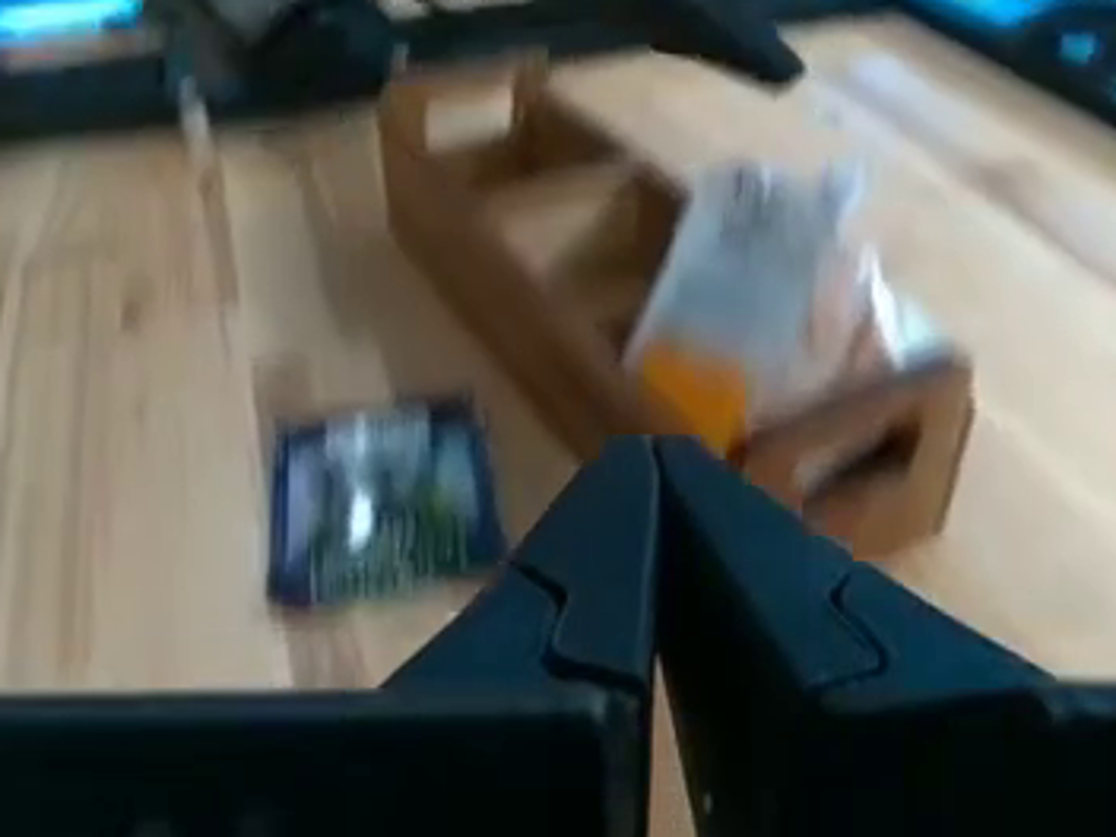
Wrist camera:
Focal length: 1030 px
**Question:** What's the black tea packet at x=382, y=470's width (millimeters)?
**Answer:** 64 millimeters

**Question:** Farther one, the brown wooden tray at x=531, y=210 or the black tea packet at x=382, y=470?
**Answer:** the brown wooden tray

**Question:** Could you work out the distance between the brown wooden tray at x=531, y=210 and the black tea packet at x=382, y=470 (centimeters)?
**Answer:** 10.6 centimeters

